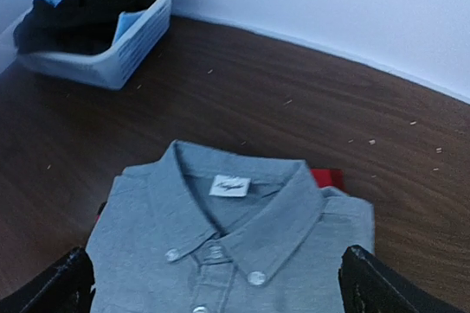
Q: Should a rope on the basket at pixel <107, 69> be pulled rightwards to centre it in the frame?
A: yes
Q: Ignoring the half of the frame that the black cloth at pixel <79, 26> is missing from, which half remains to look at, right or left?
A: left
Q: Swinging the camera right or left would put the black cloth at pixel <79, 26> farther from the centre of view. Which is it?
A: right
